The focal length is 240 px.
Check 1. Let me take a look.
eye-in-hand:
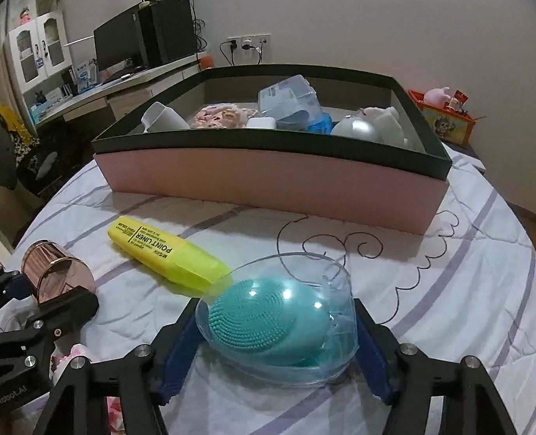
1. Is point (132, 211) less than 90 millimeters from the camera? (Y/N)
N
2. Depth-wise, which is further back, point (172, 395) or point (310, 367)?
Point (310, 367), I'd say.
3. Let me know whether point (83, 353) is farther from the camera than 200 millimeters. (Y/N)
N
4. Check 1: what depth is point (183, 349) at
Maybe 80 millimeters.
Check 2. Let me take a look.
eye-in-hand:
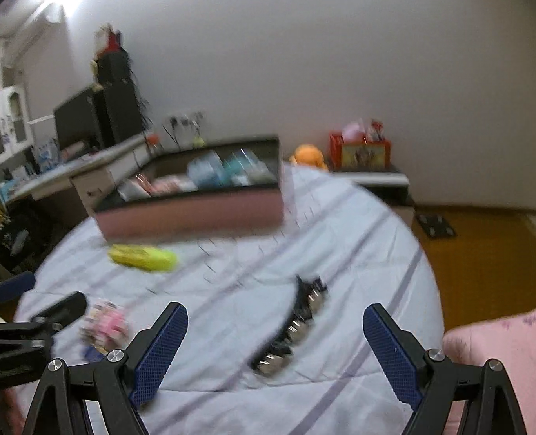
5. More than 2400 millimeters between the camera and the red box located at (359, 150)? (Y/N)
N
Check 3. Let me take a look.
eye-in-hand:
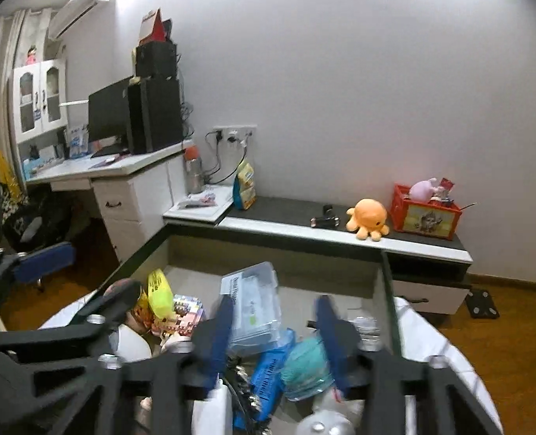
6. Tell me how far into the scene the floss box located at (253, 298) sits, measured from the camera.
I'd estimate 212 millimeters.
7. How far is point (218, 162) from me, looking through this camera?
Looks like 1326 millimeters.
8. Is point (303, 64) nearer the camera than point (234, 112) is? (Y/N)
Y
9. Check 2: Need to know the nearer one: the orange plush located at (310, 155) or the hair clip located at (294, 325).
Pretty sure it's the hair clip.
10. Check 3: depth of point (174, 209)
It's 1142 millimeters away.
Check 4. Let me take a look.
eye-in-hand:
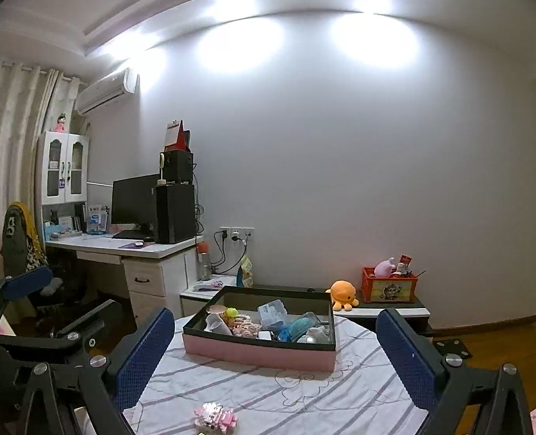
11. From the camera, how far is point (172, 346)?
About 408 millimeters from the camera.
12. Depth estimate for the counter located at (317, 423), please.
About 228 millimeters.
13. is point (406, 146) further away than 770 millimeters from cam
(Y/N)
Y
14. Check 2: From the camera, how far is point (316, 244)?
247 millimeters or so.
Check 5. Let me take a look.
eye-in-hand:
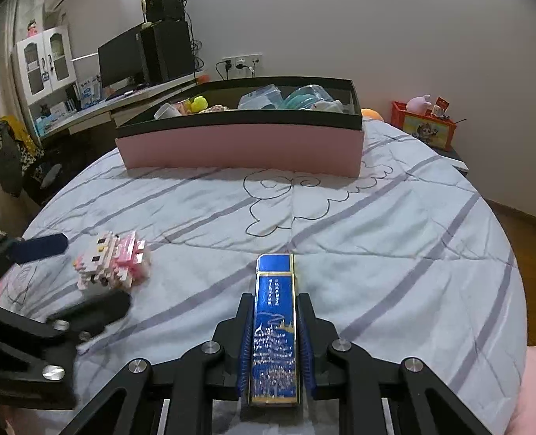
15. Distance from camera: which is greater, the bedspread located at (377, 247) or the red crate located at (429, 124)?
The red crate sits farther back.
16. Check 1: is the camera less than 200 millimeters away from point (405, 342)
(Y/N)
Y
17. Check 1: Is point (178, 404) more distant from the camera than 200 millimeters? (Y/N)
N
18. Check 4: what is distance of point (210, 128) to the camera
Approximately 1642 millimeters.
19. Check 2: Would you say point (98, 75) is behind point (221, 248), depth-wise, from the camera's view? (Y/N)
Y
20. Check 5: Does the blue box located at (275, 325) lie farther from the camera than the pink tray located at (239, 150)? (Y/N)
N
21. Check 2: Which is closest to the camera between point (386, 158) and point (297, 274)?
Point (297, 274) is closer.
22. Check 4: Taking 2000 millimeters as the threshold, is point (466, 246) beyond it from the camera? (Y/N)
N
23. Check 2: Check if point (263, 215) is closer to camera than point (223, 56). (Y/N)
Y
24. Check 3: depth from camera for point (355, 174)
It's roughly 1159 millimeters from the lens.
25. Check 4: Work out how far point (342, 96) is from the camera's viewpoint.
Looks like 1432 millimeters.
